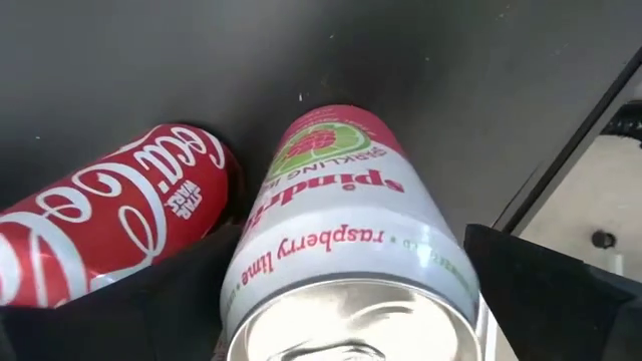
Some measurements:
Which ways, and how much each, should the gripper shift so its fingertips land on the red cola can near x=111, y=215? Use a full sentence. For the tool tip to get to the red cola can near x=111, y=215, move it 0.073 metres left, 0.014 metres up and 0.009 metres back.
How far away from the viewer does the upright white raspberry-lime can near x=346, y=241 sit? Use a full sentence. The depth of the upright white raspberry-lime can near x=346, y=241 is 0.066 metres.
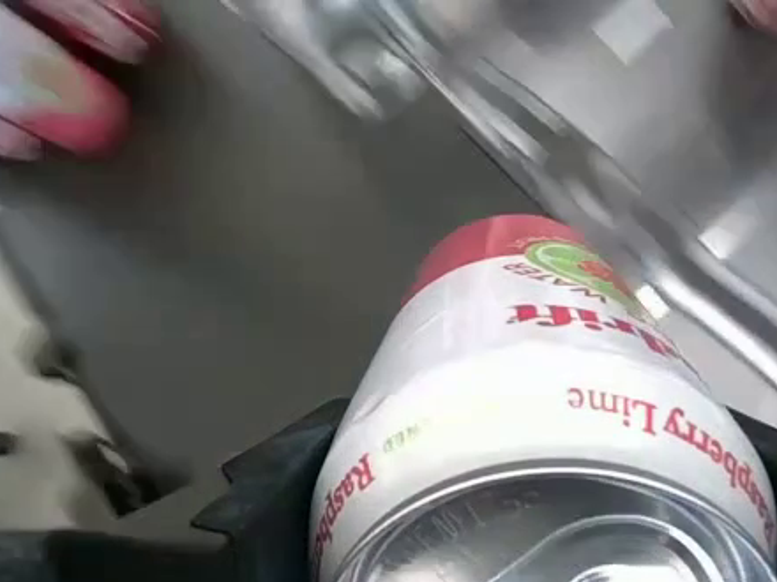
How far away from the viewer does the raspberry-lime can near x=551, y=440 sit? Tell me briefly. The depth of the raspberry-lime can near x=551, y=440 is 0.064 metres.
